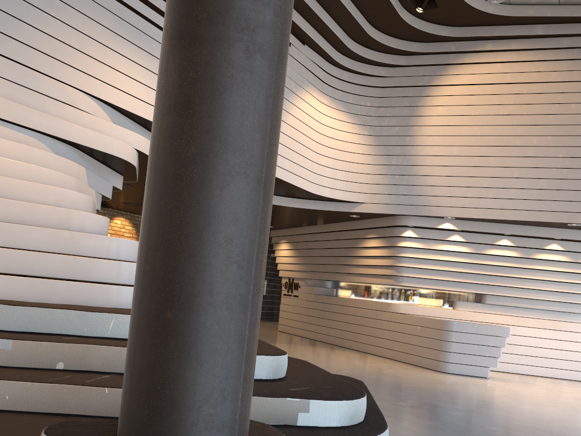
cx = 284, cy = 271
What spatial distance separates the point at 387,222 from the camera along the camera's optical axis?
944 centimetres

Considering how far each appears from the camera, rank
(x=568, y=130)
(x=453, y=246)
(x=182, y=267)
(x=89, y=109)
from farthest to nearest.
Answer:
1. (x=453, y=246)
2. (x=568, y=130)
3. (x=89, y=109)
4. (x=182, y=267)

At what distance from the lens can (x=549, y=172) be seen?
826 cm

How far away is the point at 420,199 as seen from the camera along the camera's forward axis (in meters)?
8.91

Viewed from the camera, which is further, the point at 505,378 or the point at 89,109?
the point at 505,378

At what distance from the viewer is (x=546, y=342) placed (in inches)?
373

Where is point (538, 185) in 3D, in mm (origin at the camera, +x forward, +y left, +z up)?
(8307, -4209, 1431)

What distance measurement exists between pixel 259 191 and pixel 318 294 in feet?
37.2

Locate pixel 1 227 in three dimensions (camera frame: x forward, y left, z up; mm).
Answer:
(3482, 1968, 312)

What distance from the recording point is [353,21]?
8118mm

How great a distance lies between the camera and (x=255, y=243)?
139cm

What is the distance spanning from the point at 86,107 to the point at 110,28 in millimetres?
882

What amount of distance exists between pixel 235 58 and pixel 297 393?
2.18 meters

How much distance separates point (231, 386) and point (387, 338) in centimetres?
884

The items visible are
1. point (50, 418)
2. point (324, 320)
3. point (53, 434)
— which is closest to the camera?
point (53, 434)

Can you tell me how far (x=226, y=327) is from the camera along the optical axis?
1.33 meters

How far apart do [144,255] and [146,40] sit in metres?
4.94

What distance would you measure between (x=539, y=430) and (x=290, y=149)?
535 centimetres

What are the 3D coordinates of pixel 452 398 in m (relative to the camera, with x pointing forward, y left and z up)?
(6.38, -2.14, -1.61)

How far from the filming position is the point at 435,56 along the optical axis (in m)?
8.89

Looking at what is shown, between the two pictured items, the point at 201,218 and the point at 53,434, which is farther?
the point at 53,434

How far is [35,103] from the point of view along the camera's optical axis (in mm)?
4484
